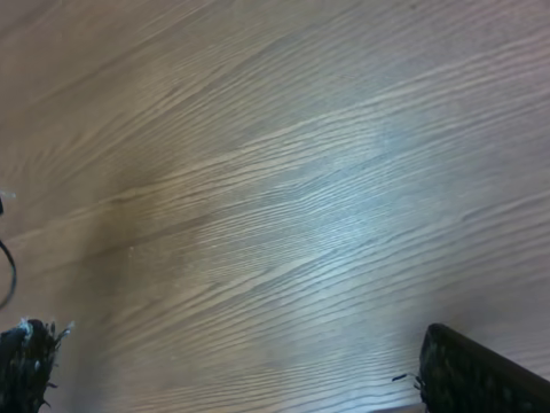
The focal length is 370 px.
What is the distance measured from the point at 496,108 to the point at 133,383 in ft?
1.87

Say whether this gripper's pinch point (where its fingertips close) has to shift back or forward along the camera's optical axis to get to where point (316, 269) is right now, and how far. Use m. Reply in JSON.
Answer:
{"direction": "forward", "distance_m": 0.360}

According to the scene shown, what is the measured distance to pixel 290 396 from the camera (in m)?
0.45

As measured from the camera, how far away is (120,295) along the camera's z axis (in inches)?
20.57

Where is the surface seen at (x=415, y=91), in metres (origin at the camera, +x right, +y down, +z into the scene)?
(0.161, -0.133, 0.443)

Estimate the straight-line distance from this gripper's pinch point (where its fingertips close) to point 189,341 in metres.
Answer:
0.43

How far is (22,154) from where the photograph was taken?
59.6 centimetres

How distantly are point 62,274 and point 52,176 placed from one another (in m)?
0.16

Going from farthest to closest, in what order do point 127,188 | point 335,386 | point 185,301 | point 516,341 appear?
point 127,188, point 185,301, point 335,386, point 516,341

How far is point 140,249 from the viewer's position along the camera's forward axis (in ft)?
1.71

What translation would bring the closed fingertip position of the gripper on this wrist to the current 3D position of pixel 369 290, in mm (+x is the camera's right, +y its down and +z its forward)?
(116, 62, 343)

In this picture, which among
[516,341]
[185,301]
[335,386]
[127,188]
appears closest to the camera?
[516,341]

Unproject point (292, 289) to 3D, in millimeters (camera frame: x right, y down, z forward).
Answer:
(21, 102, 460)

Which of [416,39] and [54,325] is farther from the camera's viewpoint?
[54,325]

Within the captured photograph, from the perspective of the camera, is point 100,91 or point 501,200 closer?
point 501,200

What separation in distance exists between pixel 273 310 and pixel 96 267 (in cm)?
27.8

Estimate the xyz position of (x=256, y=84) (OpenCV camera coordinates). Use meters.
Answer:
(-0.026, -0.163, 0.495)

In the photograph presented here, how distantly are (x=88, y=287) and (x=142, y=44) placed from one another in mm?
379

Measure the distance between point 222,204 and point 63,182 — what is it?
0.28 metres

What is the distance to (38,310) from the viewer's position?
56.0cm

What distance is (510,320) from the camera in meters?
0.40

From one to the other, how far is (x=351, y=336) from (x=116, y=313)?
329mm

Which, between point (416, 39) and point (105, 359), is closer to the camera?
point (416, 39)

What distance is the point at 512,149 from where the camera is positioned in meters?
0.41

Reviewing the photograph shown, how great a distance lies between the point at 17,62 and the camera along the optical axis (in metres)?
0.62

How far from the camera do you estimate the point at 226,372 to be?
0.47 metres

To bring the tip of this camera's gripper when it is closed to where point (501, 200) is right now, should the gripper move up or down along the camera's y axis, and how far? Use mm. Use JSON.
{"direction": "up", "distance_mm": 41}
